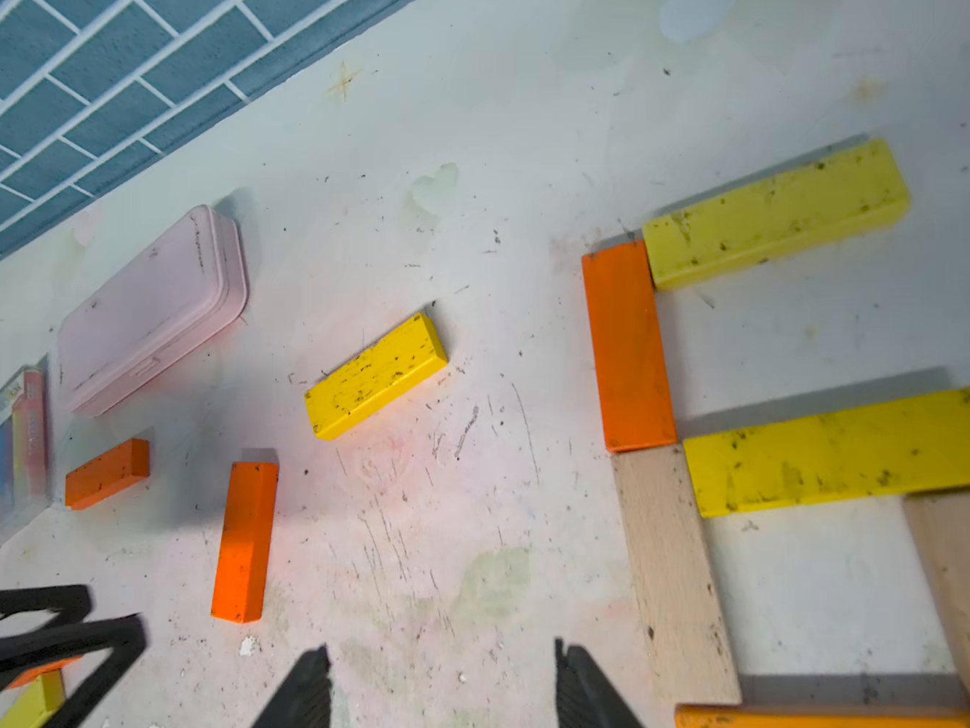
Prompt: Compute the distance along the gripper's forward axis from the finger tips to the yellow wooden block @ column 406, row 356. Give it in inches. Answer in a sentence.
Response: The fingertips would draw level with the yellow wooden block @ column 406, row 356 after a forward move of 7.6 inches.

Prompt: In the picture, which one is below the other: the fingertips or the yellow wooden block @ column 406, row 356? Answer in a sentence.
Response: In the picture, the fingertips are below the yellow wooden block @ column 406, row 356.

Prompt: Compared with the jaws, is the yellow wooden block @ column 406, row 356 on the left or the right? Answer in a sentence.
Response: To line up with the yellow wooden block @ column 406, row 356, the gripper must shift left.

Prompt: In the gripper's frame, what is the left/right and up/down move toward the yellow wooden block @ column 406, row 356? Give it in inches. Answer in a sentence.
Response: To line the gripper up with the yellow wooden block @ column 406, row 356 in its own frame, it should move 0.6 inches left and 0.8 inches down.

